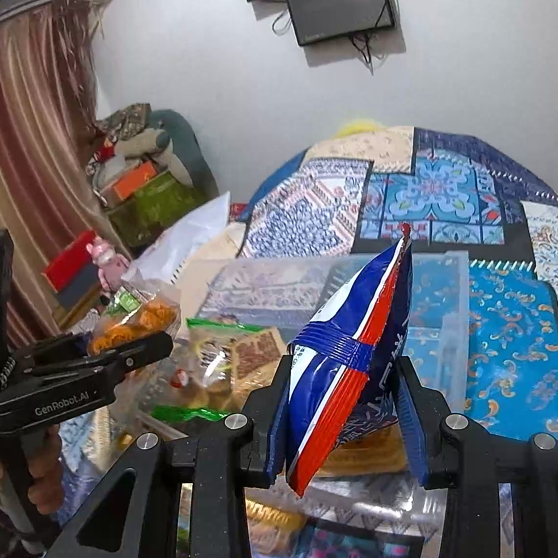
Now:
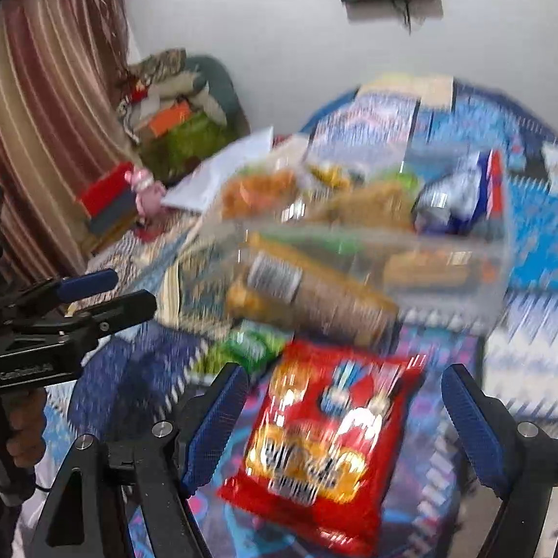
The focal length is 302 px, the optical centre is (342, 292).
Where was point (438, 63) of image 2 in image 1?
[403, 103]
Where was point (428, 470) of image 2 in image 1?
out of view
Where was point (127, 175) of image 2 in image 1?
[89, 247]
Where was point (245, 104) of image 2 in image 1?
[210, 161]
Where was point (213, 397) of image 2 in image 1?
on the gripper
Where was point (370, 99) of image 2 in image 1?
[314, 167]
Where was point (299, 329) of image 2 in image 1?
hidden
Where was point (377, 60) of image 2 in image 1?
[339, 106]
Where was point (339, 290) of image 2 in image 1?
hidden
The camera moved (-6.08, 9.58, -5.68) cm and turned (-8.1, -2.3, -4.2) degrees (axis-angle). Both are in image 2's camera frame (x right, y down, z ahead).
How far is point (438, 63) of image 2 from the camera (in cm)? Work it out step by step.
In image 1: (403, 103)
Lens distortion: too large to triangulate
Depth ≈ 96.0 cm
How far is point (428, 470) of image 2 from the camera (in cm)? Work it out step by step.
In image 1: out of view, so can't triangulate
Depth ≈ 14.3 cm
